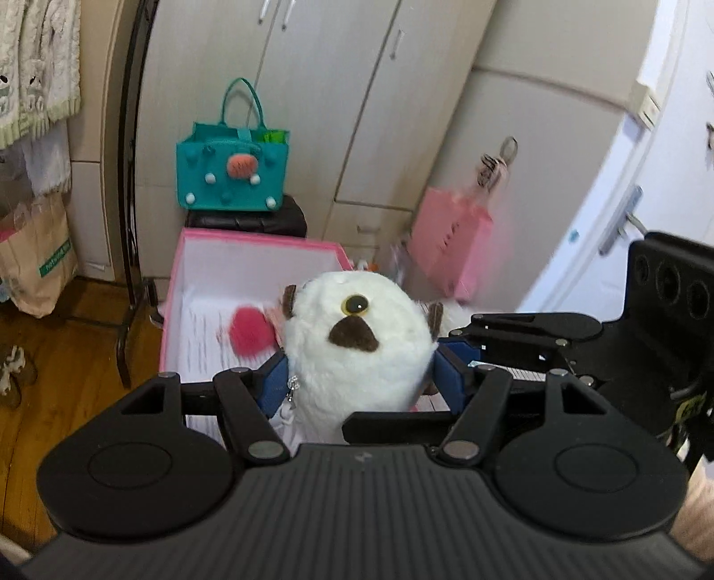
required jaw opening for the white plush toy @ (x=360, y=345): 5.7 cm
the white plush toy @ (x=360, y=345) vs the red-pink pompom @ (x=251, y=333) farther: the red-pink pompom
